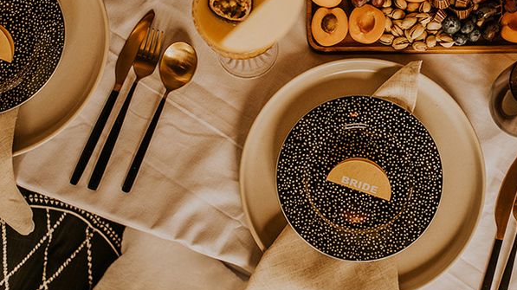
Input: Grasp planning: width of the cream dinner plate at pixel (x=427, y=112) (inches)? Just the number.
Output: 11.2
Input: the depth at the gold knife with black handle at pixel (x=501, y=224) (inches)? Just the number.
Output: 38.5
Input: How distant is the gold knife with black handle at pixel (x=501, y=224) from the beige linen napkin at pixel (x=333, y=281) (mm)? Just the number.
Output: 212
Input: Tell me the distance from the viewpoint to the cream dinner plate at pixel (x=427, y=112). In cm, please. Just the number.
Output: 99.1
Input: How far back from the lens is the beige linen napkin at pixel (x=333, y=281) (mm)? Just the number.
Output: 941
